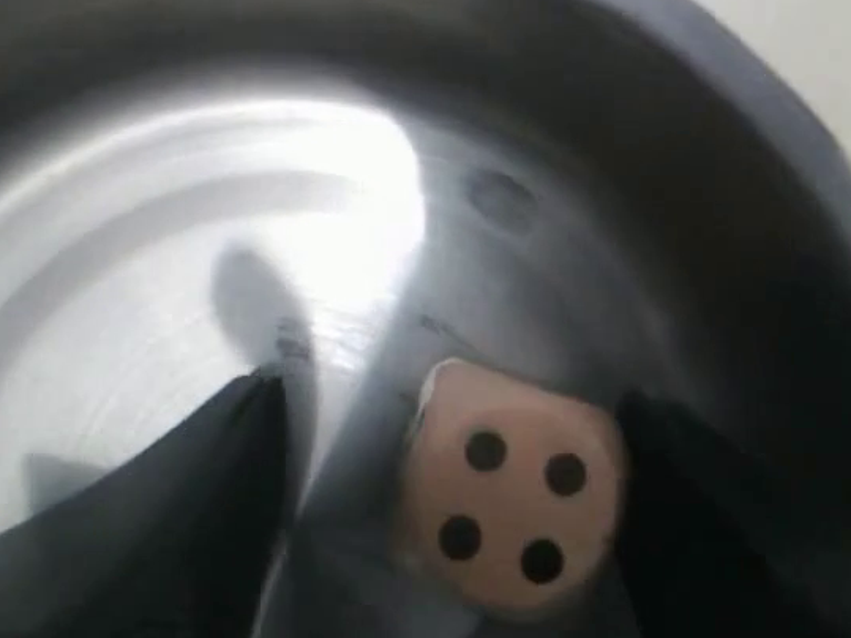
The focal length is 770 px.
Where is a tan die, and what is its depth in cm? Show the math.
Position in the image: (517, 468)
Opposite edges: (473, 601), (542, 392)
Size in pixels = √((542 − 473)² + (601 − 392)²) = 220 px
True size ≈ 2.6 cm
Depth = focal length × true size ÷ size in pixels = 770 × 2.6 ÷ 220 = 9.1 cm
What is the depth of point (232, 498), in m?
0.084
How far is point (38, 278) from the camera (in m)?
0.125
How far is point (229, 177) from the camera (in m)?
0.128
